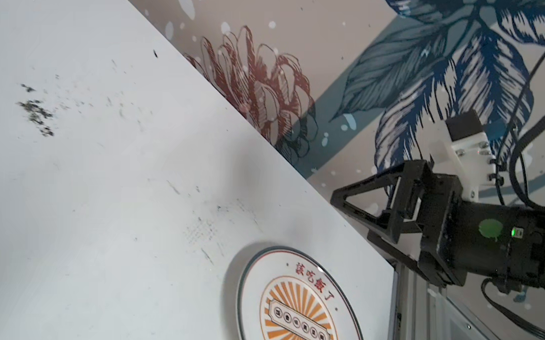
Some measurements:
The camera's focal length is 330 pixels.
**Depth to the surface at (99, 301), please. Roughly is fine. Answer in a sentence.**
The range from the camera to the surface at (99, 301) is 10 inches.

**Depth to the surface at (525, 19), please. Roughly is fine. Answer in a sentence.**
The range from the camera to the surface at (525, 19) is 18 inches.

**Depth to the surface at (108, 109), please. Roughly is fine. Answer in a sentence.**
The range from the camera to the surface at (108, 109) is 15 inches.

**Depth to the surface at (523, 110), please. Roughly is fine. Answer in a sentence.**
The range from the camera to the surface at (523, 110) is 19 inches.

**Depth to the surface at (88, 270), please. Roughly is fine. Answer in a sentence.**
The range from the camera to the surface at (88, 270) is 10 inches.

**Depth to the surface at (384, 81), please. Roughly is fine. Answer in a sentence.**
The range from the camera to the surface at (384, 81) is 21 inches.

